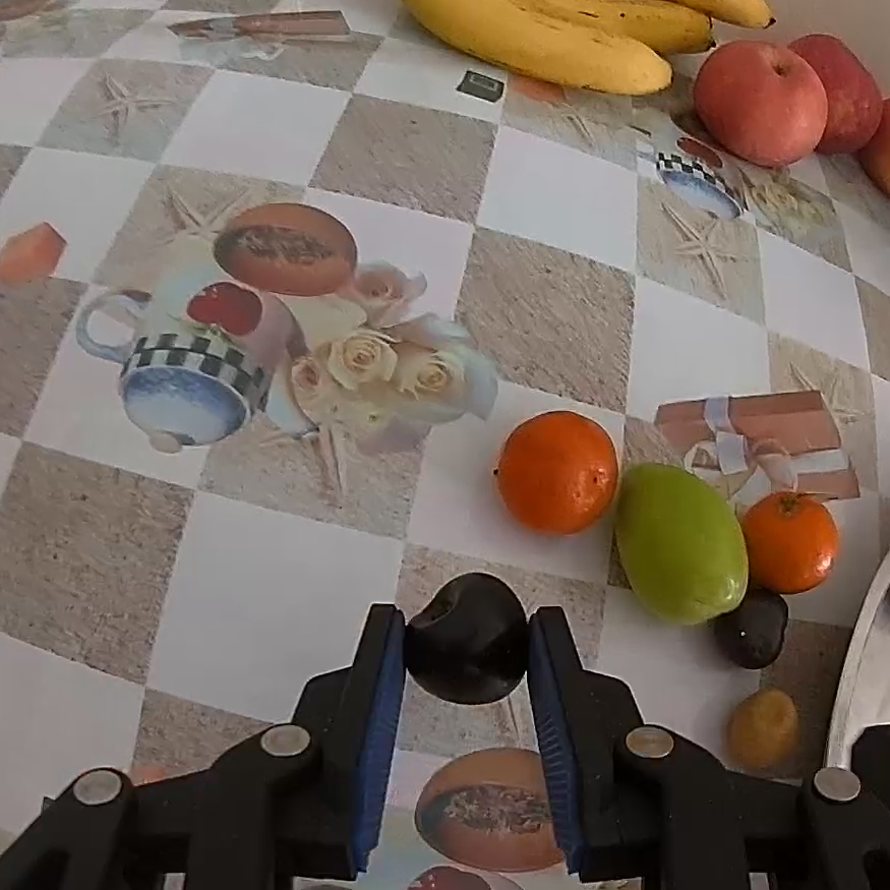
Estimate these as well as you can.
In top-left-origin pixel coordinates, would checking whether the y of the green mango near (679, 543) exceeds the y of the kiwi near (764, 726) return true? no
Which side of the dark plum near (469, 658), right or left from the camera's view, can a gripper come in from sideways with no risk of bumping the green mango near (679, 543)? left
In a Ken Burns effect going from the dark plum near (469, 658) to the green mango near (679, 543), does the view drift right or left? right
First claim: the green mango near (679, 543) is closer to the camera than the dark plum near (469, 658). Second claim: the dark plum near (469, 658) is closer to the camera than the green mango near (679, 543). Which should be rejected, the first claim or the second claim? the first claim
With two side-by-side cameras at this spot, which would have the smaller pixel offset between views: the dark plum near (469, 658) or the green mango near (679, 543)? the green mango
Would swinging the camera left bring the kiwi near (764, 726) closer to the middle of the image? no
